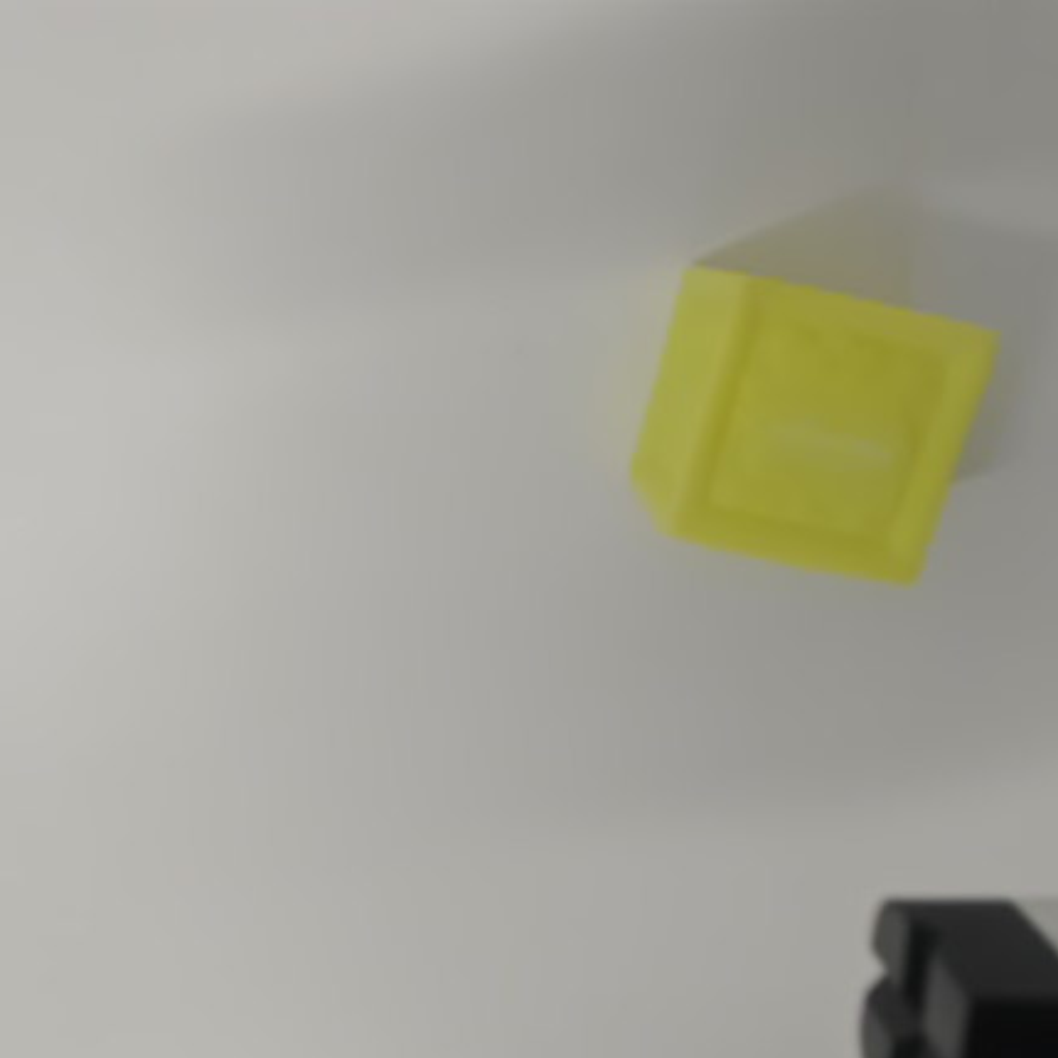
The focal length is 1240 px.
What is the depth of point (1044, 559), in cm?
31.6
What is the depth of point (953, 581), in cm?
31.8
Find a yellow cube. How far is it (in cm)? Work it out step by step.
Location: (810, 412)
Endpoints: (656, 391), (955, 462)
Size in the image = √((955 - 656)² + (462 - 391)²) = 307 px
Actual size ≈ 6.6 cm
Distance = focal length · actual size / size in the image = 1240 · 6.6 / 307 = 26.7 cm
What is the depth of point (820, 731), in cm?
33.1
